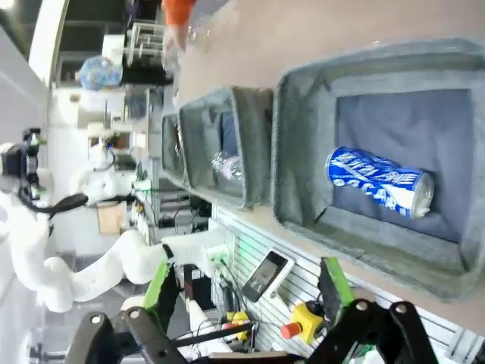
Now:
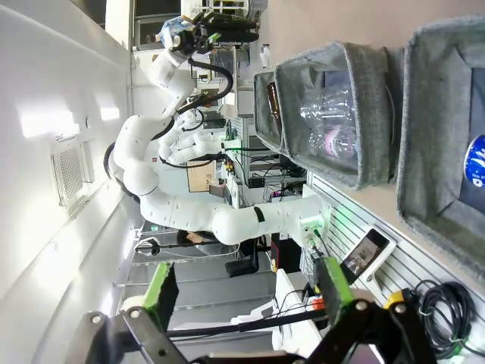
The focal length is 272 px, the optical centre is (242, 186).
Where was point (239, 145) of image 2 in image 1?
[149, 186]
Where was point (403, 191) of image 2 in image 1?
[278, 201]
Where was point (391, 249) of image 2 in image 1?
[290, 267]
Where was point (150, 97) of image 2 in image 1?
[64, 136]
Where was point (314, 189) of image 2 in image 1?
[218, 222]
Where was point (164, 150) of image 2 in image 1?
[75, 190]
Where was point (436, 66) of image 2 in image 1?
[306, 99]
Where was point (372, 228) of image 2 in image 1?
[271, 250]
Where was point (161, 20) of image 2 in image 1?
[82, 58]
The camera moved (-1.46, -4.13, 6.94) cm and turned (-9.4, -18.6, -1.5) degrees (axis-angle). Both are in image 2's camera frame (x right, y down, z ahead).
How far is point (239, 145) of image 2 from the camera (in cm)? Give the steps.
Same point in image 1: (149, 186)
Lens distortion: small
Without the rotation = (149, 186) rotated by (9.4, 18.6, 1.5) degrees = (241, 141)
Parallax in y = 141 - 145 = -4 px, too small to triangulate
Estimated depth ~ 223.9 cm
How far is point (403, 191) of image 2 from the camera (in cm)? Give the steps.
Same point in image 1: (278, 201)
Lens distortion: too large to triangulate
Estimated depth ~ 27.4 cm
